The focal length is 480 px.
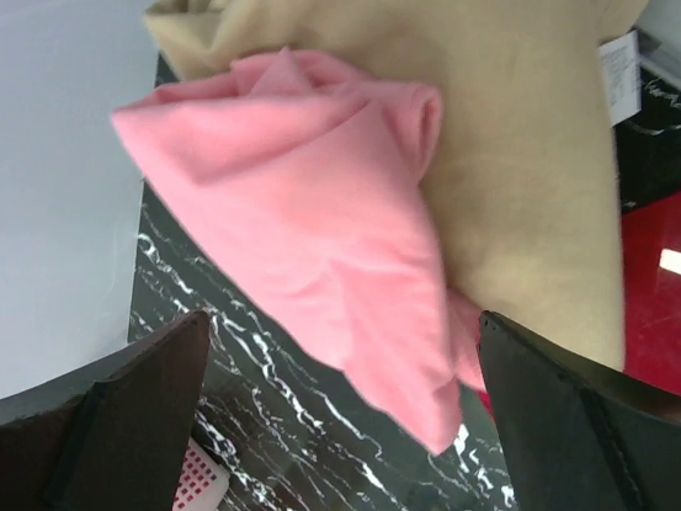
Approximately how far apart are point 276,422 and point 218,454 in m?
0.178

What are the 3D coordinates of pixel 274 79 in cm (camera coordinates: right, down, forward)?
(-2.7, -7.2, 19.8)

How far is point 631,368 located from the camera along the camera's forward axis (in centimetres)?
25.0

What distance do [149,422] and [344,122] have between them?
0.380 ft

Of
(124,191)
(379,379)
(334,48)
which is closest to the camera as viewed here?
(334,48)

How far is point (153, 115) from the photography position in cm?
21.5

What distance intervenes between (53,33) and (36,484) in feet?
1.106

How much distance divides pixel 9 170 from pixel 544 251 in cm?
36.9

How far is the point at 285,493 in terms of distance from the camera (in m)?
0.561

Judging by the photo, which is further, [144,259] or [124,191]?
[144,259]

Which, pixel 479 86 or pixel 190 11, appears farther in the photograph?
pixel 190 11

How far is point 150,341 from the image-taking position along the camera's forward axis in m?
0.119

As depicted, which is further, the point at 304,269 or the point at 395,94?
the point at 304,269

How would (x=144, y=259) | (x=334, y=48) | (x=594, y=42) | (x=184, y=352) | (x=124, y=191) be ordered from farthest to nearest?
(x=144, y=259), (x=124, y=191), (x=334, y=48), (x=594, y=42), (x=184, y=352)

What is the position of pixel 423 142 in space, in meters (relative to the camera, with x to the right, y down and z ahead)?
(0.032, -0.044, 0.186)

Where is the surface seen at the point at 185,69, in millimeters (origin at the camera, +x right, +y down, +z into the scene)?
(-79, -95, 247)

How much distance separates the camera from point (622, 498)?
0.071 m

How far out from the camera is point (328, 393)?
42.9 cm

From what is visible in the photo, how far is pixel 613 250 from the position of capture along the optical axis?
0.186 metres

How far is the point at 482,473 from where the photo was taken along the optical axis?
1.161 ft

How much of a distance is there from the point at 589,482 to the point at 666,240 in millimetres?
176

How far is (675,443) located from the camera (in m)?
0.060

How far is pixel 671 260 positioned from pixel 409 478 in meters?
0.285
